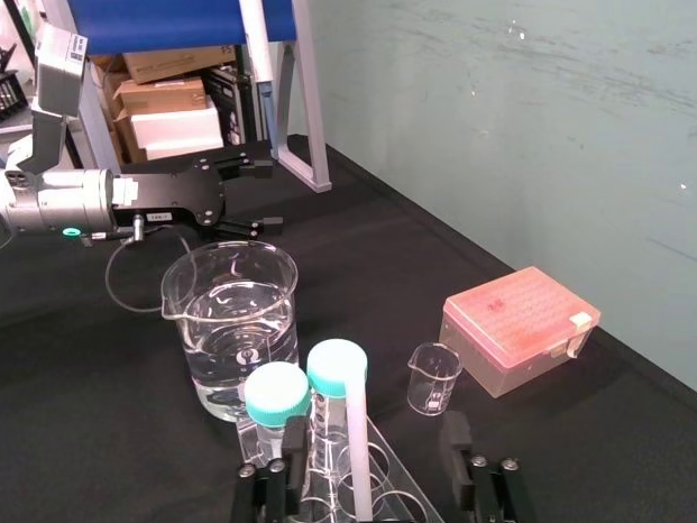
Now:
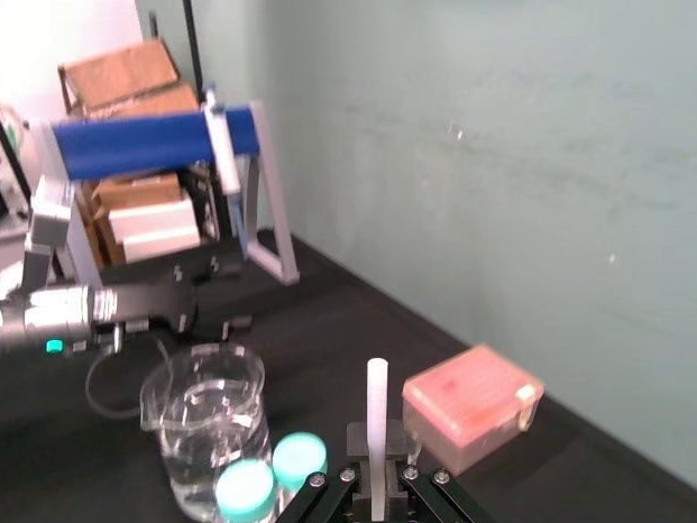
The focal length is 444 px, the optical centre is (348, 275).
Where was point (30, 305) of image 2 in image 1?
[44, 184]
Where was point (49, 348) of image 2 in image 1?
[67, 232]
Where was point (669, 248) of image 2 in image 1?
out of view
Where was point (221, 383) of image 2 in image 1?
[250, 284]
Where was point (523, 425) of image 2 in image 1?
[572, 353]
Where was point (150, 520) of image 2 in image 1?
[173, 416]
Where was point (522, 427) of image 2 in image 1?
[571, 354]
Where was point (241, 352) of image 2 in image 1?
[272, 251]
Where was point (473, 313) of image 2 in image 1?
[510, 241]
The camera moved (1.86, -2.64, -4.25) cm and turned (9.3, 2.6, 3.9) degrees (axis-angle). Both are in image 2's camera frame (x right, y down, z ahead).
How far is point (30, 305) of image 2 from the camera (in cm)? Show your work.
Match in image 1: (44, 184)
Lens distortion: small
Corrected for the turn = (44, 184) rotated by (-9.3, -2.6, -3.9) degrees = (16, 277)
Parallax in y = 277 − 305 = -28 px
Pixels from centre = 277 − 275 = 2 px
Depth = (focal length × move down − pixels from centre × move ahead) / parallax = (444 × (-2.64) − 2 × (-4.25)) / (-28) = (-1172.16 − (-8.5)) / (-28) = -1163.66 / (-28) = 41.6 cm
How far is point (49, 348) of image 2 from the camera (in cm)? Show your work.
Match in image 1: (67, 232)
Lens distortion: small
Corrected for the turn = (67, 232) rotated by (-9.3, -2.6, -3.9) degrees = (38, 325)
Parallax in y = 325 − 348 = -23 px
Pixels from centre = 325 − 275 = 50 px
Depth = (focal length × move down − pixels from centre × move ahead) / parallax = (444 × (-2.64) − 50 × (-4.25)) / (-23) = (-1172.16 − (-212.5)) / (-23) = -959.66 / (-23) = 41.7 cm
